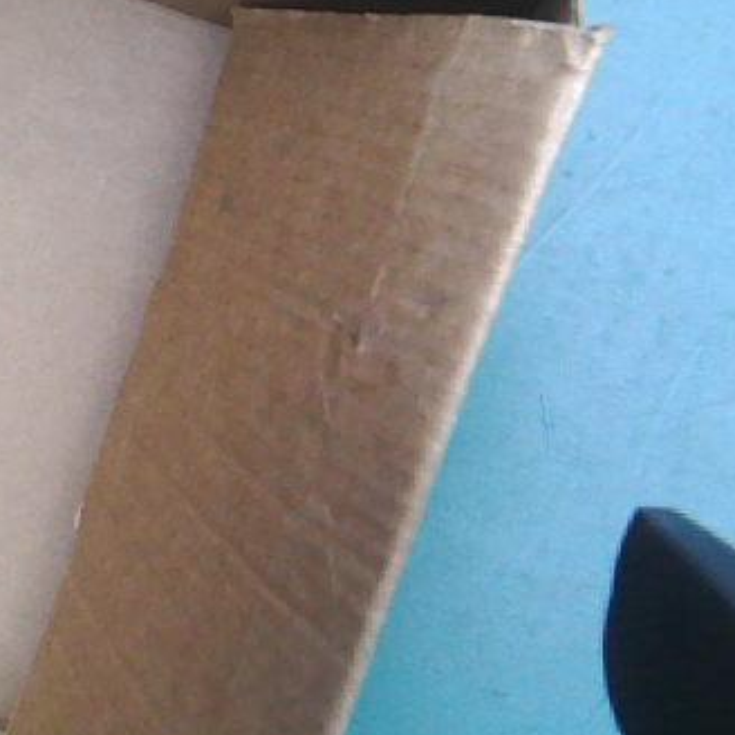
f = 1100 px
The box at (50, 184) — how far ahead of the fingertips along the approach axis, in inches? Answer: 5.7 inches
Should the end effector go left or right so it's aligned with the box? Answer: left
